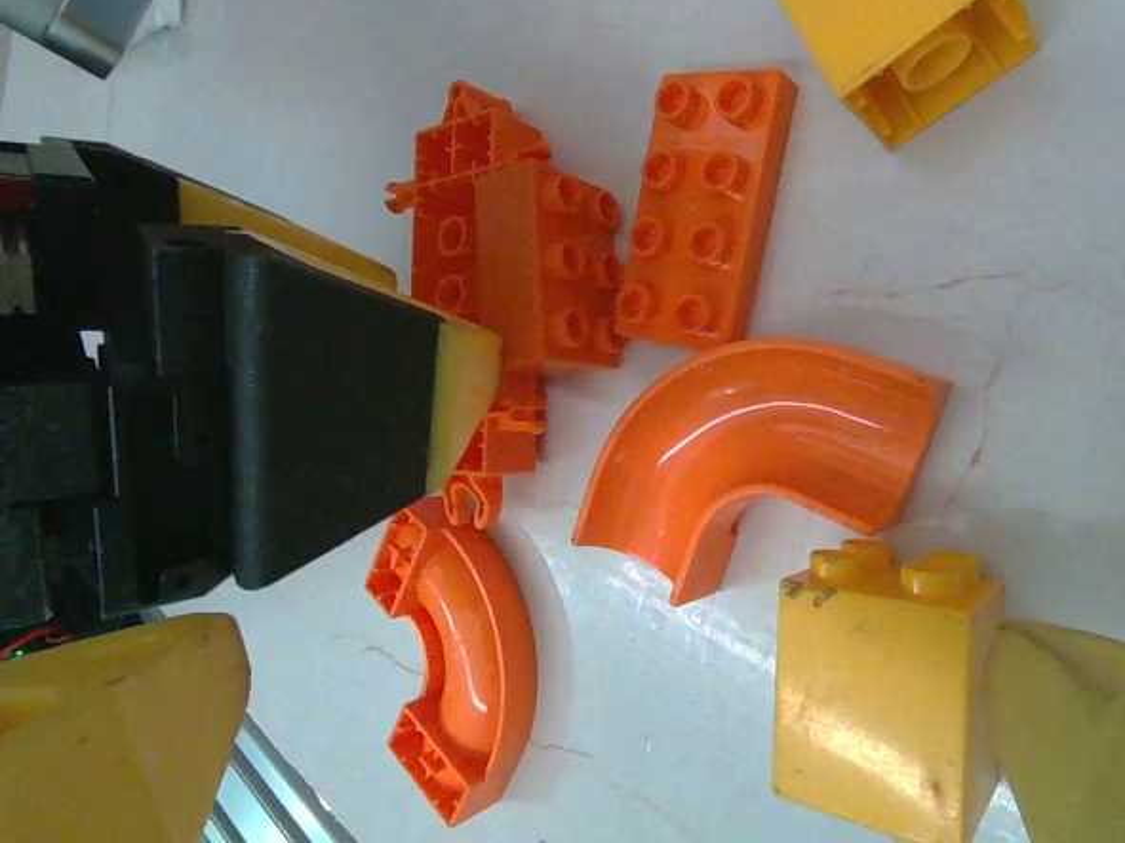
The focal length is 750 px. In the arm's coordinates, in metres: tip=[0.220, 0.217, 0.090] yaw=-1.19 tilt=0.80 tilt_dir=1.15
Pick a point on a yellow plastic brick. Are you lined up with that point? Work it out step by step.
Yellow plastic brick: at (886, 689)
Going straight down, the gripper lands at: (772, 593)
Error right in the picture ≈ 0.019 m
Error up in the picture ≈ -0.013 m
Picture right, in the arm's axes = (cos(yaw), sin(yaw)) = (cos(-1.19), sin(-1.19)) = (0.372, -0.928)
Picture up, in the arm's axes = (-sin(yaw), cos(yaw)) = (0.928, 0.372)
Move = error right × picture right + error up × picture up = 0.019 × (0.372, -0.928) + (-0.013) × (0.928, 0.372) = (-0.005, -0.022) m
New position = tip + move = (0.220, 0.217) + (-0.005, -0.022) = (0.215, 0.195) m
Distance to move = √((-0.005)² + (-0.022)²) = 0.023 m
Lined up (within 0.02 m)? 0.023 ≥ 0.02, so no
